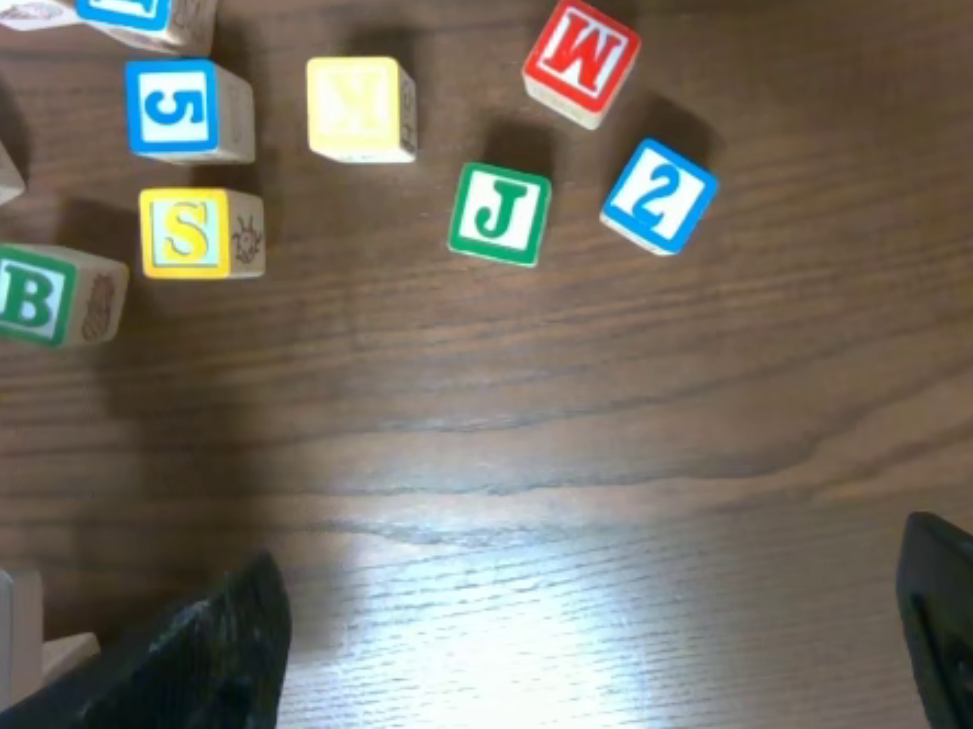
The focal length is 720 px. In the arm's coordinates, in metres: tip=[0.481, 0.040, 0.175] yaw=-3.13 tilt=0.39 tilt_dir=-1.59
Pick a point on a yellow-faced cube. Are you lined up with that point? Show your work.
Yellow-faced cube: pixel (203, 222)
Going straight down, the gripper lands at: (564, 403)
Error right in the image ≈ -0.123 m
Error up in the image ≈ 0.064 m
Image right, in the arm's axes = (cos(yaw), sin(yaw)) = (cos(-3.13), sin(-3.13)) = (-1.000, -0.012)
Image up, in the arm's axes = (-sin(yaw), cos(yaw)) = (0.012, -1.000)
Move = error right * image right + error up * image up = -0.123 * (-1.000, -0.012) + 0.064 * (0.012, -1.000) = (0.124, -0.063) m
New position = tip + move = (0.481, 0.040) + (0.124, -0.063) = (0.605, -0.023) m
Distance to move = sqrt(0.124^2 + (-0.063)^2) = 0.139 m
Lined up (within 0.02 m)? 0.139 >= 0.02, so no
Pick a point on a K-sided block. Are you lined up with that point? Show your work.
K-sided block: pixel (56, 288)
Going straight down, the gripper lands at: (564, 403)
Error right in the image ≈ -0.174 m
Error up in the image ≈ 0.041 m
Image right, in the arm's axes = (cos(yaw), sin(yaw)) = (cos(-3.13), sin(-3.13)) = (-1.000, -0.012)
Image up, in the arm's axes = (-sin(yaw), cos(yaw)) = (0.012, -1.000)
Move = error right * image right + error up * image up = -0.174 * (-1.000, -0.012) + 0.041 * (0.012, -1.000) = (0.174, -0.039) m
New position = tip + move = (0.481, 0.040) + (0.174, -0.039) = (0.655, 0.001) m
Distance to move = sqrt(0.174^2 + (-0.039)^2) = 0.178 m
Lined up (within 0.02 m)? 0.178 >= 0.02, so no
